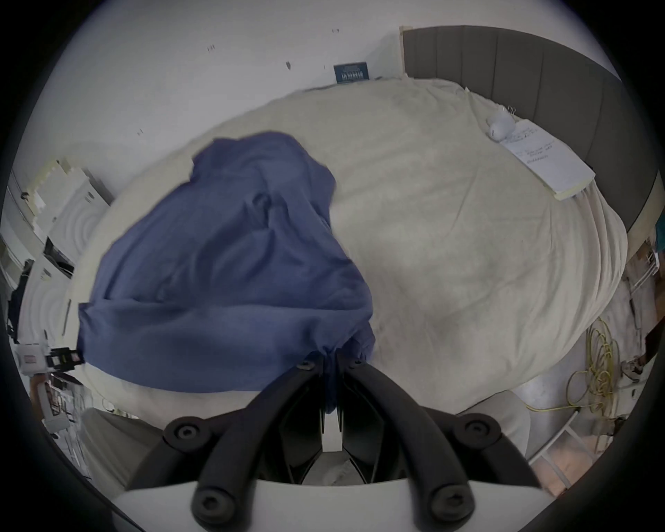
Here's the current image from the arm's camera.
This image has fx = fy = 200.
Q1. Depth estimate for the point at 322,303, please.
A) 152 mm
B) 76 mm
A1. A

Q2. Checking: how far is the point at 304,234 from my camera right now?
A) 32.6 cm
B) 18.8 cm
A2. B

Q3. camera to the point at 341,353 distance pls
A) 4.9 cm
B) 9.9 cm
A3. B

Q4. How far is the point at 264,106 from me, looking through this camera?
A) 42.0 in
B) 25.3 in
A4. B

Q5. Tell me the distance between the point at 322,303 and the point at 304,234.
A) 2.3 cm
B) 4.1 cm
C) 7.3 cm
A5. C

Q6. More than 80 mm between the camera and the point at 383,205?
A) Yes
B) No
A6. A

